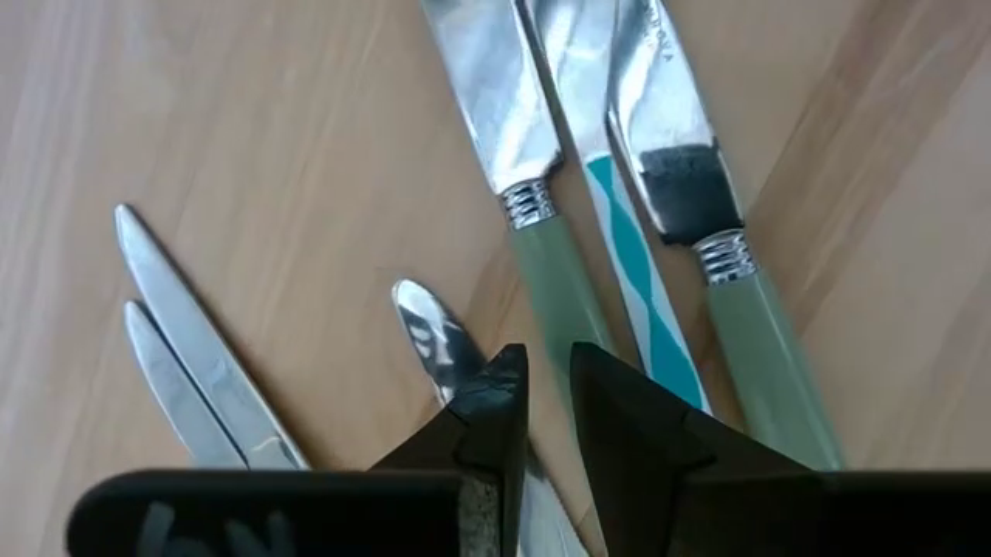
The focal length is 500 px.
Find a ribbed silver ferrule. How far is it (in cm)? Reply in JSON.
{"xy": [723, 249], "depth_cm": 9.9}
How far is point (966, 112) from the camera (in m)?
0.10
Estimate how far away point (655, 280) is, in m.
0.10
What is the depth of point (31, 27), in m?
0.13
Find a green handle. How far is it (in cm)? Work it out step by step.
Position in the image: (762, 347)
Edges: (738, 391), (807, 365)
Apparent span = sqrt((807 - 738)^2 + (391 - 365)^2) = 74 px
Actual span: about 1.5 cm
Distance from the camera = focal length * actual span / apparent span = 500 * 1.5 / 74 = 10.1 cm
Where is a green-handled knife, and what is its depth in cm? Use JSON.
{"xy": [658, 123], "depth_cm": 10.0}
